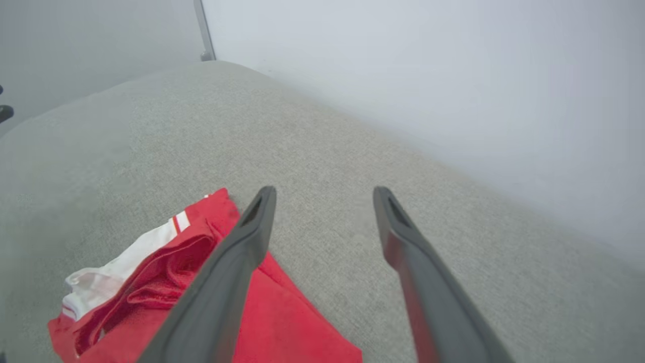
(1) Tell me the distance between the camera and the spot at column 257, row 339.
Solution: 17.1 centimetres.
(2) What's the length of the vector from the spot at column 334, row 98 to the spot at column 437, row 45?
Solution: Straight line: 30.1 centimetres.
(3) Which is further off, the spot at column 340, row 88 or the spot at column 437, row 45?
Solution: The spot at column 340, row 88.
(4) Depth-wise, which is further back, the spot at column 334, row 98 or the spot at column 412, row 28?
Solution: The spot at column 334, row 98 lies farther out.
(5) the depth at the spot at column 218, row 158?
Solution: Around 33.8 centimetres.
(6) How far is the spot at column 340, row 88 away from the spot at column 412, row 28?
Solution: Just about 23.5 centimetres.
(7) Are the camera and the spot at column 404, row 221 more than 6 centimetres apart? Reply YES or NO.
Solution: YES
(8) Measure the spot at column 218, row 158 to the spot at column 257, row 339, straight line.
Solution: Looks like 23.9 centimetres.
